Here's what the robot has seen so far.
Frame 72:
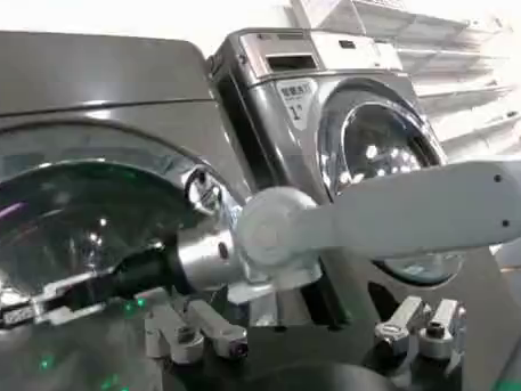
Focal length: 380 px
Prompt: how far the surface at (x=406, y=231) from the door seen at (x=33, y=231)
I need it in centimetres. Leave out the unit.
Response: 48.8

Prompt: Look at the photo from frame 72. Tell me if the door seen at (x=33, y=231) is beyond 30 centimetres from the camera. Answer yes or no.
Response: yes

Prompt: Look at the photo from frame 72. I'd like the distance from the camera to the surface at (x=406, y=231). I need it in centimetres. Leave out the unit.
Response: 30.5

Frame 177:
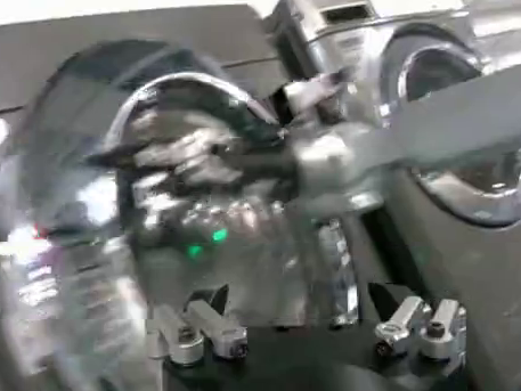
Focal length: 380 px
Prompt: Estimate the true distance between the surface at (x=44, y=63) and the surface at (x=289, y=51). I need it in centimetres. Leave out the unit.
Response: 54.2

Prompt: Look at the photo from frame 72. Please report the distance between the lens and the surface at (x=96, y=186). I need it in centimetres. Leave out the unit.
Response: 57.8

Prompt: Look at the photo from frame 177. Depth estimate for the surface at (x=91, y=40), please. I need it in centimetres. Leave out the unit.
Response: 63.4

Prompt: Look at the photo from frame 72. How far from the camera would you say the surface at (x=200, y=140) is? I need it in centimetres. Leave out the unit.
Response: 73.3

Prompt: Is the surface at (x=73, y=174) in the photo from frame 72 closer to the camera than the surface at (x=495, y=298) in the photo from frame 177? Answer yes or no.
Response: yes

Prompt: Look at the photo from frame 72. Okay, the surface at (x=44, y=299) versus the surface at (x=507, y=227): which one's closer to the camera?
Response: surface at (x=507, y=227)

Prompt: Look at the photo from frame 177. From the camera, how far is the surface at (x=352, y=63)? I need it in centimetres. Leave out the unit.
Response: 92.5

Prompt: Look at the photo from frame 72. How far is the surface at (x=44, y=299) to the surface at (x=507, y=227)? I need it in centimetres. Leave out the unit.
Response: 39.3

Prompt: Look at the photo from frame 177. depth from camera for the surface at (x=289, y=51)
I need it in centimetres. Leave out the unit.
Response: 92.3

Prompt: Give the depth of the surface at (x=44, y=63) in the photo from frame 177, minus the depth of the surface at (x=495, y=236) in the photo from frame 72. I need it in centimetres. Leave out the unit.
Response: 31.3

